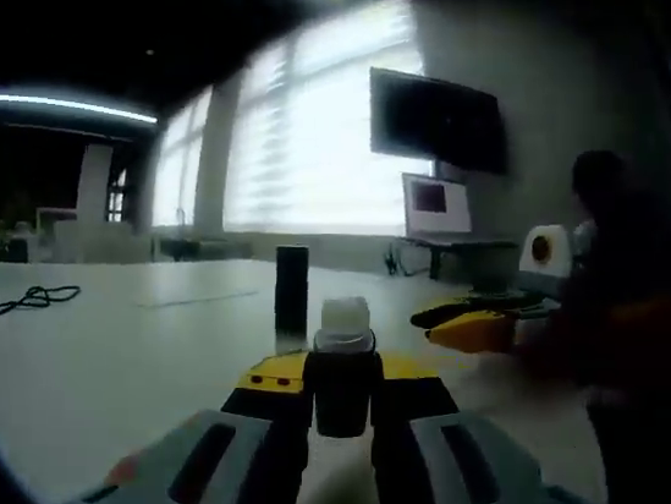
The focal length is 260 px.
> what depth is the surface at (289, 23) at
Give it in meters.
Approximately 1.870 m
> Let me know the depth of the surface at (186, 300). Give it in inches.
Approximately 17.8 in
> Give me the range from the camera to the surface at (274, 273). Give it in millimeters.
Approximately 872 mm
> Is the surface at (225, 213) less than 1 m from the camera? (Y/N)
N
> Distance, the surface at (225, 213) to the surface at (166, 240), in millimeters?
Approximately 641 mm
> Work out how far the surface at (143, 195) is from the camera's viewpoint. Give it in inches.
Approximately 149.1 in
